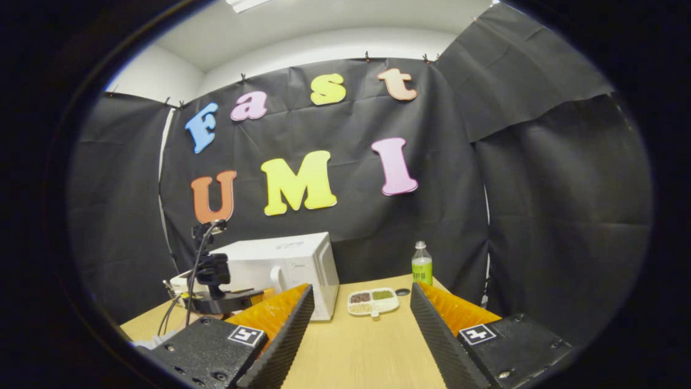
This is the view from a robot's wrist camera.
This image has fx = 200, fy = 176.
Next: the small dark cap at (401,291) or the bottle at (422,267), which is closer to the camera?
The bottle
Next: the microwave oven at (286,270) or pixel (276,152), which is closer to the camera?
The microwave oven at (286,270)
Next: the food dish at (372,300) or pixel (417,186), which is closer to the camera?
The food dish at (372,300)
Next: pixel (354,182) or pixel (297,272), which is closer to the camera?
Pixel (297,272)
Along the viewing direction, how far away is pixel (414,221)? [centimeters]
85.0 centimetres
